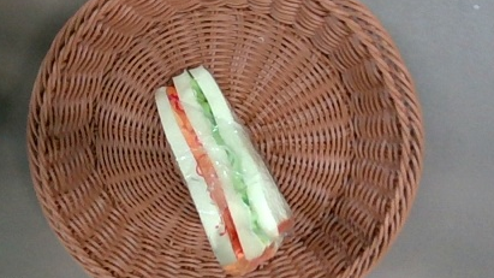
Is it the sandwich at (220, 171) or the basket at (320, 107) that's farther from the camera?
the basket

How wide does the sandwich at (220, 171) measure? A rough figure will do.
5 centimetres

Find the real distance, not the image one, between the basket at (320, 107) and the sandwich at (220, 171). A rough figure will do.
11 centimetres

